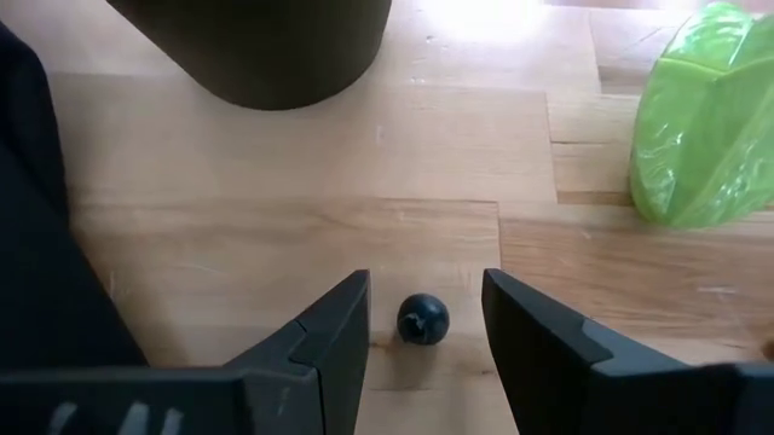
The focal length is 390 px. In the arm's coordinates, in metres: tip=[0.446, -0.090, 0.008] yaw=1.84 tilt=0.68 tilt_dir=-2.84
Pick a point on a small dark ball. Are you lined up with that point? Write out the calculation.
Small dark ball: pixel (423, 318)
Going straight down, the gripper lands at: (430, 289)
Offset right in the picture ≈ -0.002 m
Offset up in the picture ≈ -0.009 m
Picture right, in the arm's axes = (cos(yaw), sin(yaw)) = (cos(1.84), sin(1.84)) = (-0.266, 0.964)
Picture up, in the arm's axes = (-sin(yaw), cos(yaw)) = (-0.964, -0.266)
Move = offset right * picture right + offset up * picture up = -0.002 * (-0.266, 0.964) + (-0.009) * (-0.964, -0.266) = (0.009, 0.000) m
New position = tip + move = (0.446, -0.090) + (0.009, 0.000) = (0.455, -0.090) m
Distance to move = sqrt(0.009^2 + 0.000^2) = 0.009 m
Lined up (within 0.02 m)? 0.009 < 0.02, so yes
